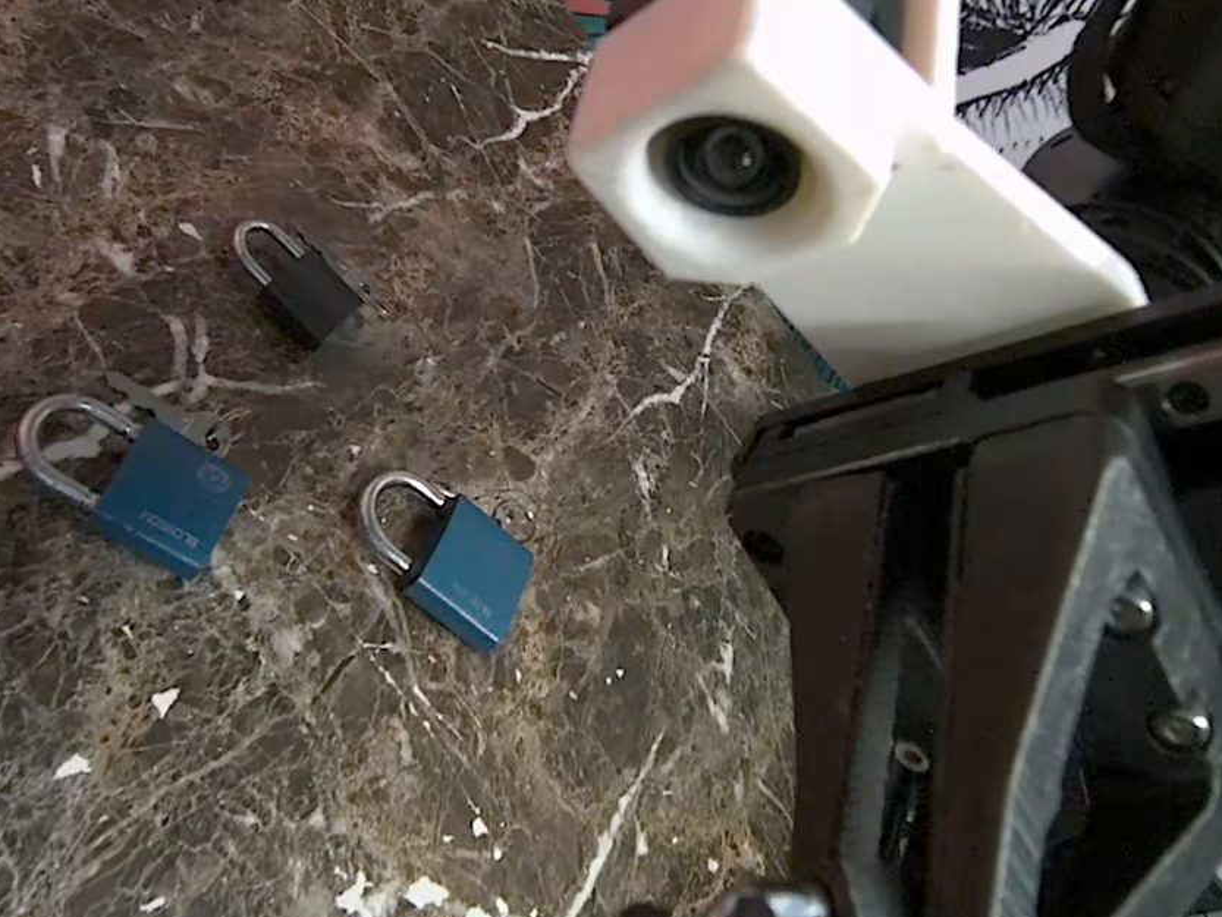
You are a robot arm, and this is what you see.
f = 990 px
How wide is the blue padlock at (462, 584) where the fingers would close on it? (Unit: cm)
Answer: 4.2 centimeters
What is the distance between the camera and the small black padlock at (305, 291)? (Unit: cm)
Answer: 38.1 centimeters or so.
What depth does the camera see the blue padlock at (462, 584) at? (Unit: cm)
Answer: Close to 36.6 centimeters.
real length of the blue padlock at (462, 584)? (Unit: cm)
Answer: around 7.1 centimeters
